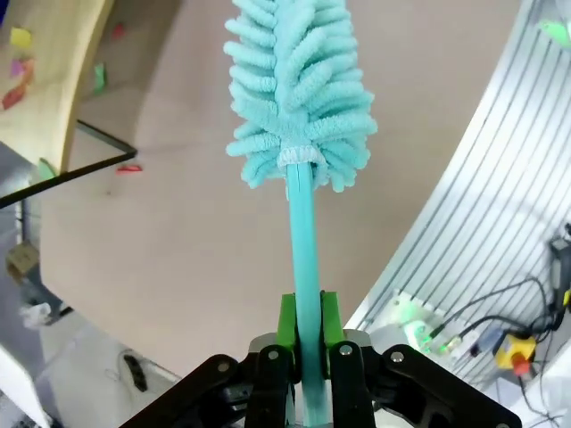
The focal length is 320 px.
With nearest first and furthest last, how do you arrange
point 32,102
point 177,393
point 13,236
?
point 177,393 < point 32,102 < point 13,236

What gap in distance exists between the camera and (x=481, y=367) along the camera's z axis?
637mm

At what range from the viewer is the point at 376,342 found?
0.60m

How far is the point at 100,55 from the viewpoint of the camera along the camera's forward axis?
39.5cm

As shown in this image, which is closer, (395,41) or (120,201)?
(395,41)

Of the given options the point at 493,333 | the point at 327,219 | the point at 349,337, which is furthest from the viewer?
the point at 493,333

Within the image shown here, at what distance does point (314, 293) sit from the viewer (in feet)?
0.39

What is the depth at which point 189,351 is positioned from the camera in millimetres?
558

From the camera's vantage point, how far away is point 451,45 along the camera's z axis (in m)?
0.33

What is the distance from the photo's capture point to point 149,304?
53.4 centimetres

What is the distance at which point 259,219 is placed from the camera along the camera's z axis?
0.44 metres

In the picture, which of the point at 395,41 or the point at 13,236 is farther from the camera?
the point at 13,236

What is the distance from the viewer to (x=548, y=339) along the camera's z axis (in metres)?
0.56

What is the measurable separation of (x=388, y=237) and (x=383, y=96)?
0.18 metres

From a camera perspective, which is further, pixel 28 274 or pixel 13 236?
pixel 13 236

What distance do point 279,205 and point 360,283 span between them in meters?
0.16

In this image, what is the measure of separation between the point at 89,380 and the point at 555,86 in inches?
129.97

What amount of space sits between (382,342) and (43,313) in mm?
1645

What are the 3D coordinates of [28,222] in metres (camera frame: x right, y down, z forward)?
(-1.827, 0.022, 1.747)

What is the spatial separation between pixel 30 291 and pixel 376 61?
6.316ft

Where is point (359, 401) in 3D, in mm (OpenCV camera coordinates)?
(19, 49, 77)

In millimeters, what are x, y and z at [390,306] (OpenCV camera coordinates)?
(200, 172, 605)

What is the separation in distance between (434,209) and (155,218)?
472 mm
